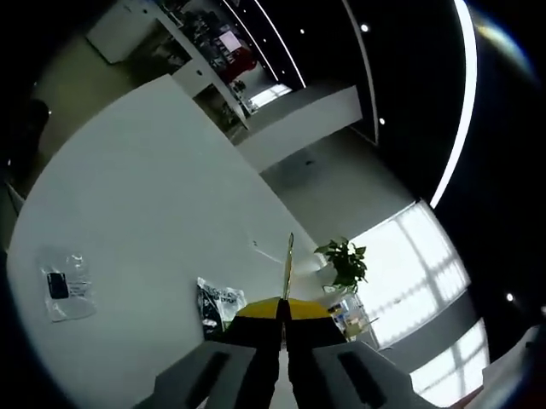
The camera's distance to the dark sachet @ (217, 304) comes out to 227 mm.
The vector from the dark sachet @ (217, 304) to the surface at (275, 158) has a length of 2690 mm.
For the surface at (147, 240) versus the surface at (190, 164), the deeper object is the surface at (190, 164).
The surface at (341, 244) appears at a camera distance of 1253 mm.
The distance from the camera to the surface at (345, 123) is 2518 mm.
